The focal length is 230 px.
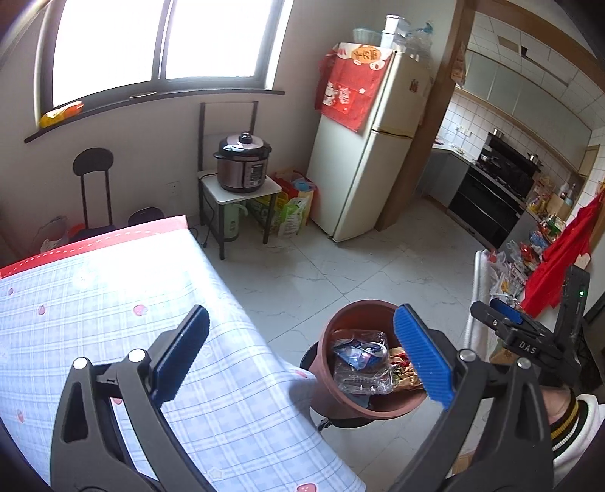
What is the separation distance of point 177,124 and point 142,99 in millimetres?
267

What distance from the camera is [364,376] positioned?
38.5 centimetres

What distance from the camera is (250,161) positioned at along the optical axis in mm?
1054

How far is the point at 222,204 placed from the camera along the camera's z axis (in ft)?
3.641

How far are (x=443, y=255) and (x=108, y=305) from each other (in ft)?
7.831

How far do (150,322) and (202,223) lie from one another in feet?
4.375

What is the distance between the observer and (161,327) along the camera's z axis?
1.021 ft

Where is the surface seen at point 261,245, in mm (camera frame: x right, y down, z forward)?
(-276, 16, 1548)

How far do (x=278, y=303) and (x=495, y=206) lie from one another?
9.005ft

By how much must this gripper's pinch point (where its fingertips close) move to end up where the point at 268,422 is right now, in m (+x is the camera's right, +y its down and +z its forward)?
(-0.043, 0.190, 0.096)

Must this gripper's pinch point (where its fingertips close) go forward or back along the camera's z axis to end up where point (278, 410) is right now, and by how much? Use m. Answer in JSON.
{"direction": "forward", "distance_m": 0.105}

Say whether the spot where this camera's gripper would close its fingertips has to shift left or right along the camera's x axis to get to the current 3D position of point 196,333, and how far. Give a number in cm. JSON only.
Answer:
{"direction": "left", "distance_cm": 4.9}

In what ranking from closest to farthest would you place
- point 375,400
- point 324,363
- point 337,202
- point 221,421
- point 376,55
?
point 221,421 → point 324,363 → point 375,400 → point 376,55 → point 337,202

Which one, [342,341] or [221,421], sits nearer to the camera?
[221,421]

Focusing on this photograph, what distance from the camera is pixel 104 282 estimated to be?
0.328 meters

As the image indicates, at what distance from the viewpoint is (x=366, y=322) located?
1.628 ft

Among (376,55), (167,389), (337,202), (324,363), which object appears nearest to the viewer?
(167,389)

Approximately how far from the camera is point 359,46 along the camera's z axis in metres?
0.985

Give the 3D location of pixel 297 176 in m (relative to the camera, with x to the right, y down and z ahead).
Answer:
(-0.044, -0.519, 1.754)

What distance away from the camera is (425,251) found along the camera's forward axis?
192.6 cm

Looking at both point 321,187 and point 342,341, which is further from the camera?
point 321,187

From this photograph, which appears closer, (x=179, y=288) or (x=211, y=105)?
(x=179, y=288)

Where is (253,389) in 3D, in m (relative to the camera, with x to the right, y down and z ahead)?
(-0.065, 0.191, 0.257)

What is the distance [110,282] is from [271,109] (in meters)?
1.375

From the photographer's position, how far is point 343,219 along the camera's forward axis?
1568 mm

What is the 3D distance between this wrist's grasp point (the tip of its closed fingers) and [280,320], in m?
1.116

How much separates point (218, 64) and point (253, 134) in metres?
0.545
